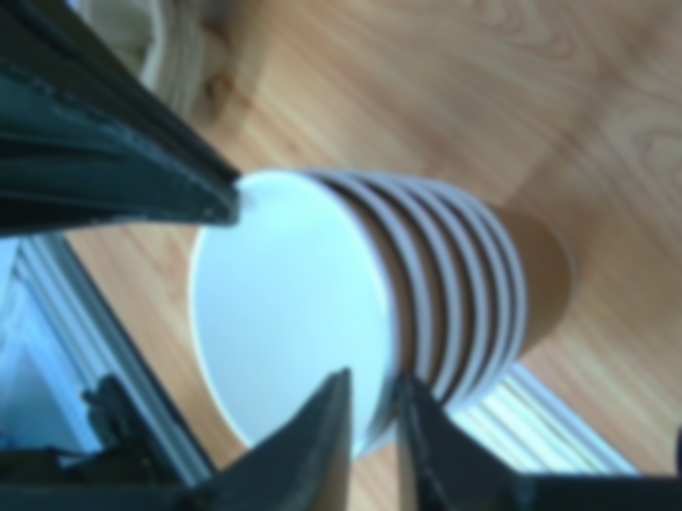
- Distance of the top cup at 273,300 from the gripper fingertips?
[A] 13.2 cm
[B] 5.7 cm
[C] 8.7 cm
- [B]
